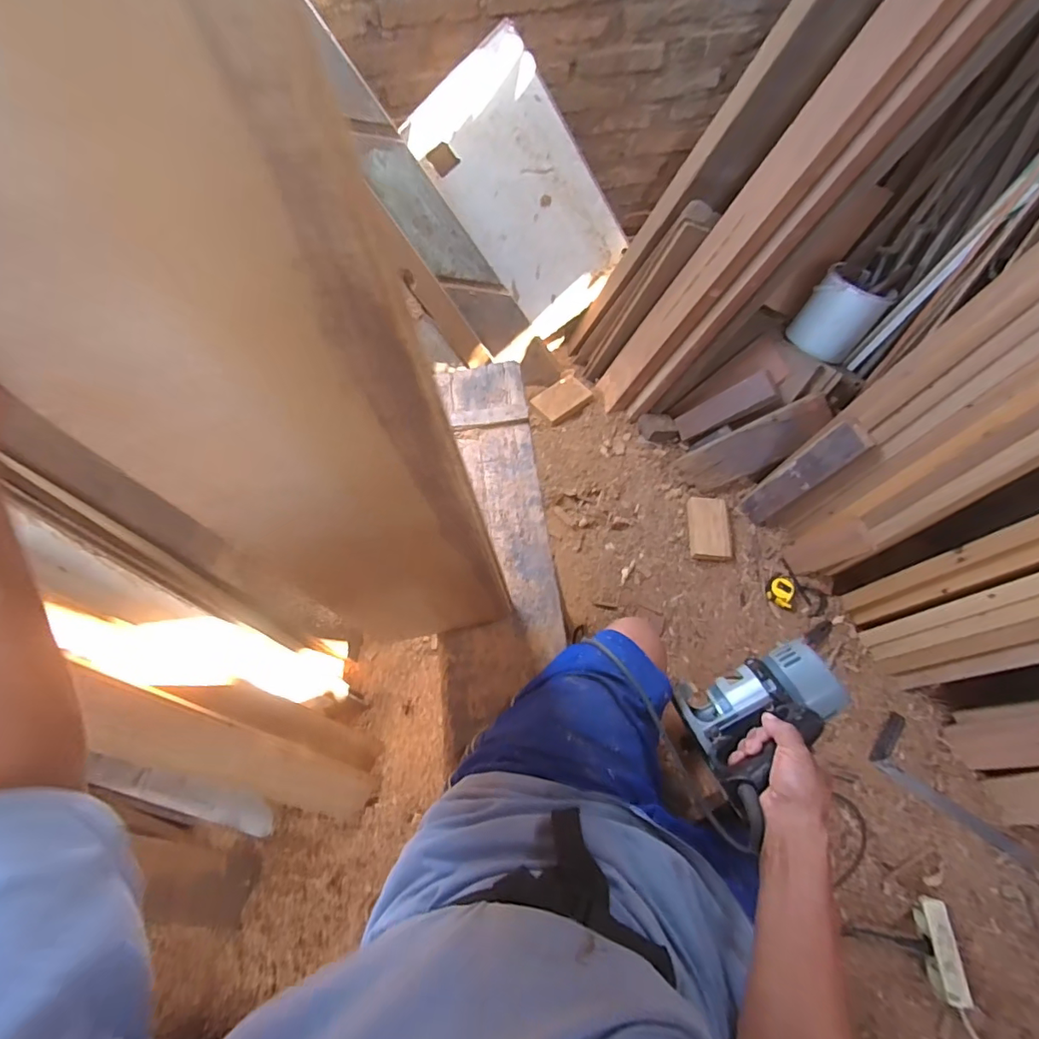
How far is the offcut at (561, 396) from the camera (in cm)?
153.4
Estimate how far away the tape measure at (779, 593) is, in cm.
130.3
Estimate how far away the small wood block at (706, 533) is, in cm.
138.1
